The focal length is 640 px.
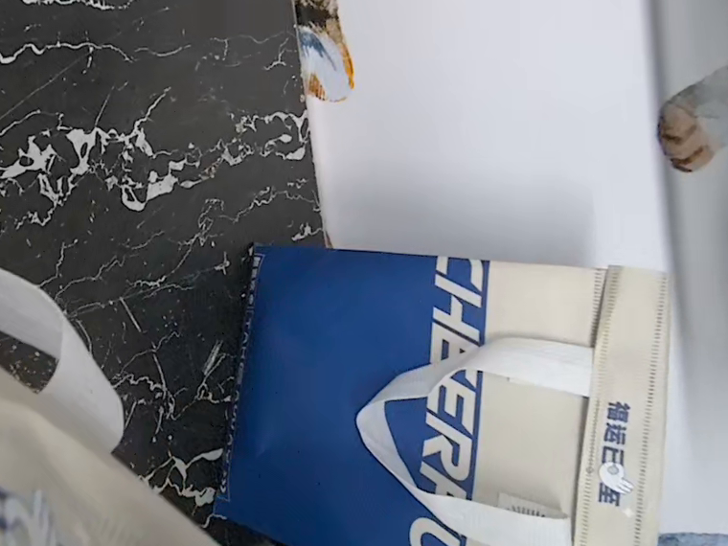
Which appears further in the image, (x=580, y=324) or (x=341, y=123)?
(x=341, y=123)

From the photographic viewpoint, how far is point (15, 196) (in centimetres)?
33.9

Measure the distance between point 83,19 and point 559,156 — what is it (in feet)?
1.135

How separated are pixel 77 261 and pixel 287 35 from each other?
0.273 meters

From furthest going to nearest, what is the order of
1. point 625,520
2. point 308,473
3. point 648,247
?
point 648,247
point 308,473
point 625,520

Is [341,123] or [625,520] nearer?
[625,520]

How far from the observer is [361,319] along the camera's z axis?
1.482 feet

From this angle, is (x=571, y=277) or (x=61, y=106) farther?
(x=571, y=277)

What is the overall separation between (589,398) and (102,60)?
34.2 cm

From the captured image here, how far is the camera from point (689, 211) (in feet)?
1.602

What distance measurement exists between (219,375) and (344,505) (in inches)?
4.91

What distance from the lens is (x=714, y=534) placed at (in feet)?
1.764

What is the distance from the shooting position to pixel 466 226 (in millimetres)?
562

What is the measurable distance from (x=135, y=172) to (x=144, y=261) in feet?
0.188

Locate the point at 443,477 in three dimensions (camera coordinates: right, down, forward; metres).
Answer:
(0.040, 0.111, 0.423)

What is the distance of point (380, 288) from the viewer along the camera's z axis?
45.0cm

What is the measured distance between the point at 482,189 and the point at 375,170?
91mm

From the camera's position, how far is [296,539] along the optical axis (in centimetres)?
44.3

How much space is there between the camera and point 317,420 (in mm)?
451

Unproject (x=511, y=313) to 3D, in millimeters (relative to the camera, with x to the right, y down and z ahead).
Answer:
(79, 21, 428)

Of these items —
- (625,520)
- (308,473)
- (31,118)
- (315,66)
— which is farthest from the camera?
(315,66)

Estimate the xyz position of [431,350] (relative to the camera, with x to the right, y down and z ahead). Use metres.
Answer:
(0.035, 0.044, 0.439)

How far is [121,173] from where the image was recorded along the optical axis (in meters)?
0.403
